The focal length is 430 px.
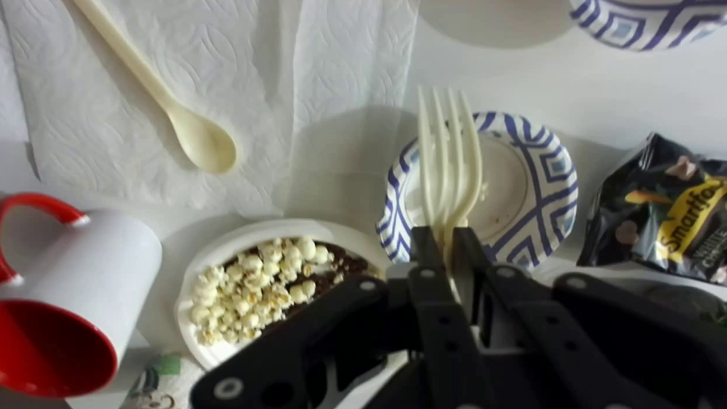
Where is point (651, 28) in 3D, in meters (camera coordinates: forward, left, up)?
(0.268, -0.181, 0.111)

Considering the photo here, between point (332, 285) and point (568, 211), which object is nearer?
point (568, 211)

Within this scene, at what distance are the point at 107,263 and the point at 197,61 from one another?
0.511 feet

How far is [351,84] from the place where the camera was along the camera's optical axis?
0.991 feet

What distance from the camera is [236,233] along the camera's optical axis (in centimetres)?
35.0

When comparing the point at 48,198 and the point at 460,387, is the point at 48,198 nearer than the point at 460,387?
No

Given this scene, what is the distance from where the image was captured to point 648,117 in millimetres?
327

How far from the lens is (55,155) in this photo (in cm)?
31.8

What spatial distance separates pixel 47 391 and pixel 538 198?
1.284ft

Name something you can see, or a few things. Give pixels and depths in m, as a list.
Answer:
- fork (443, 211): 0.169 m

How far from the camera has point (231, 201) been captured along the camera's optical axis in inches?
13.49

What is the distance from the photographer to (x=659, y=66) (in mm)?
306

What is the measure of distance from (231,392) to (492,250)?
12.16 inches

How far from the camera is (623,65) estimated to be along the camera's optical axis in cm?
30.5

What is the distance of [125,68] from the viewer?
0.29 m

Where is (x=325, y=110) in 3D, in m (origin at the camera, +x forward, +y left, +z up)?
(0.312, 0.028, 0.068)

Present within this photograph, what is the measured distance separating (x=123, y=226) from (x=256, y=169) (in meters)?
0.12

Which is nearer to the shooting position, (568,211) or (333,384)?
(333,384)
